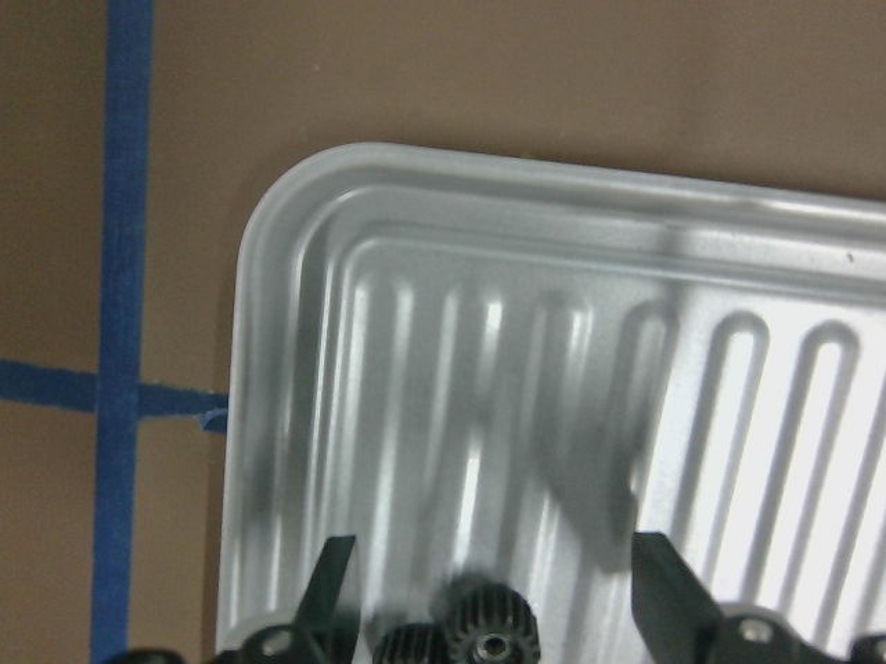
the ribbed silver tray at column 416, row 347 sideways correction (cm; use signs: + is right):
-1.9
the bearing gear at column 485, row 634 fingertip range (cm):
1.7
